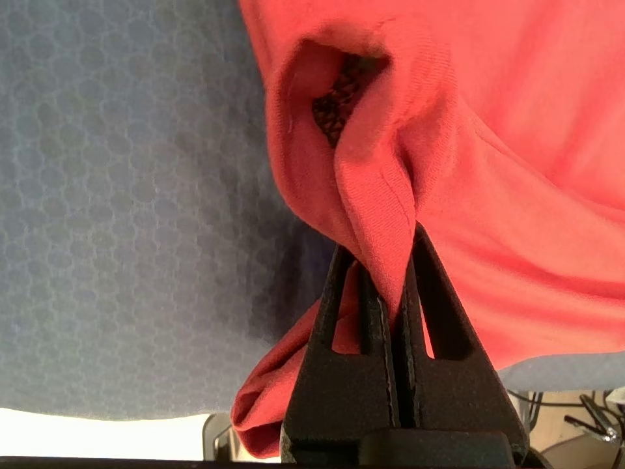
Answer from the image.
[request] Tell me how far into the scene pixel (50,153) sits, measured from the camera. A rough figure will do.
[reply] 13 centimetres
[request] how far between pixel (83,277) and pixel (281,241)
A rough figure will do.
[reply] 7 centimetres
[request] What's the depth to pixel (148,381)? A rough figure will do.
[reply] 17 centimetres
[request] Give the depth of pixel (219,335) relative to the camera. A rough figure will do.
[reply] 16 centimetres
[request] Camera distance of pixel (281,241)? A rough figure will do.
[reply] 15 centimetres
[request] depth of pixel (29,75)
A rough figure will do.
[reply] 12 centimetres
